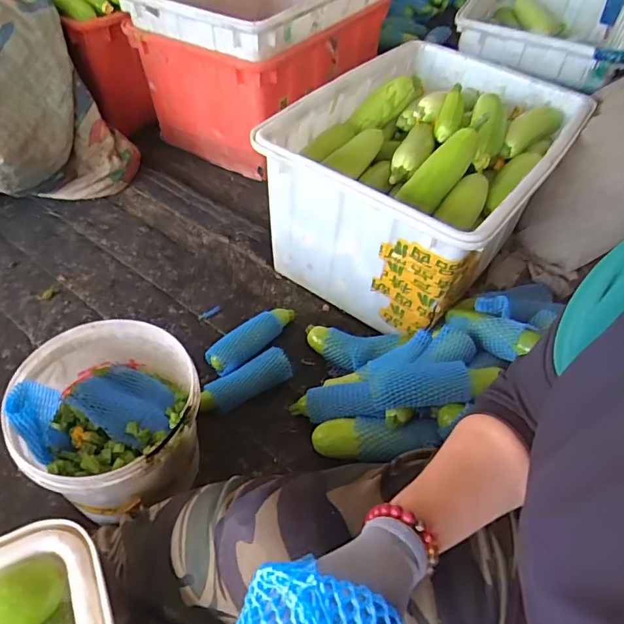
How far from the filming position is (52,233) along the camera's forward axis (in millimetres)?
1250

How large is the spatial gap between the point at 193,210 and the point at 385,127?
54.3cm

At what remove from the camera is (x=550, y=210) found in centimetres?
101.3

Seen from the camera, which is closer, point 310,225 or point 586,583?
point 586,583

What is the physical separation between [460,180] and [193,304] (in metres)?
0.625

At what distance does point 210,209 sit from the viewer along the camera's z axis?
1.323 metres

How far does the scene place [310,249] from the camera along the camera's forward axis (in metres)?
1.057

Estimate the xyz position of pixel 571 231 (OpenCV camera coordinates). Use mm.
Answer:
(524, -163, 1014)

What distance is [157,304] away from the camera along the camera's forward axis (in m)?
1.118

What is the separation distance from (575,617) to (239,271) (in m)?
1.071

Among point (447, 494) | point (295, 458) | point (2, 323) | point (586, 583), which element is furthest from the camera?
point (2, 323)

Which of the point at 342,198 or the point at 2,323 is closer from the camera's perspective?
the point at 342,198

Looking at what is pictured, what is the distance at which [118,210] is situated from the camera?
1.336m

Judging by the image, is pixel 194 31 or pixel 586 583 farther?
pixel 194 31

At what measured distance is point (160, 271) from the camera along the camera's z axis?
1.170m

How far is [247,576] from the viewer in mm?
403

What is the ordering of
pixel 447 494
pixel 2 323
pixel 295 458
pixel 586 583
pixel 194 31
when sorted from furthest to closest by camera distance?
pixel 194 31, pixel 2 323, pixel 295 458, pixel 447 494, pixel 586 583

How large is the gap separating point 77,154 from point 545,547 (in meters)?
1.418

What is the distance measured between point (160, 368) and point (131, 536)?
0.326 metres

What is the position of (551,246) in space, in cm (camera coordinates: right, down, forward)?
(49.8, -13.5, 104.2)

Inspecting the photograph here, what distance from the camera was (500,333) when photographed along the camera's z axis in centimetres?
87.0

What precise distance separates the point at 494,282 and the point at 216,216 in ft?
2.342

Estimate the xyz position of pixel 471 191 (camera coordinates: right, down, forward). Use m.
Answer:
(0.304, -0.230, 0.954)
